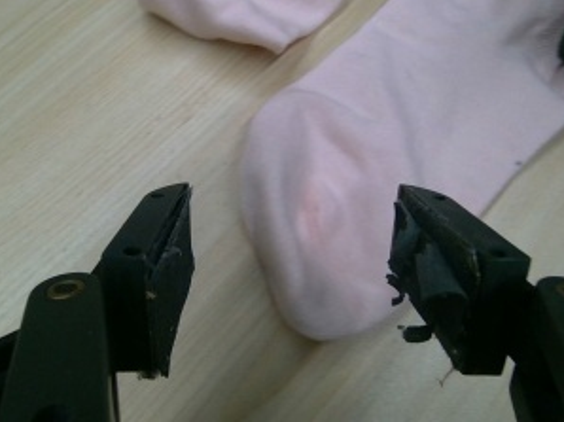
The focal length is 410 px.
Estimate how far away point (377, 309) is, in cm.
12.9
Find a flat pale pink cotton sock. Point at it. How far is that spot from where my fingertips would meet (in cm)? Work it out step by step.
Where the fingertips would meet: pixel (292, 222), depth ≈ 11.4 cm
Flat pale pink cotton sock: pixel (413, 148), depth ≈ 14.9 cm
Ahead = object depth - fingertip depth = 14.9 - 11.4 = 3.5 cm
Right of the fingertips ≈ 4.7 cm
Down from the fingertips ≈ -2.4 cm
Total distance = sqrt(ahead^2 + right^2 + down^2) = sqrt(3.5^2 + 4.7^2 + (-2.4)^2) = 6.3 cm
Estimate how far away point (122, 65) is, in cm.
15.8
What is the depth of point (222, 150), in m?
0.147
